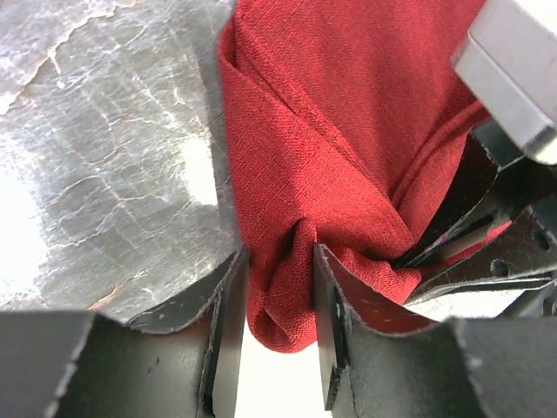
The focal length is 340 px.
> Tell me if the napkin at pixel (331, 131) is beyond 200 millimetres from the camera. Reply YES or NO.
NO
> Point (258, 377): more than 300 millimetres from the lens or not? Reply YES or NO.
NO
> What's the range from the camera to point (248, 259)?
I'd estimate 139 millimetres.
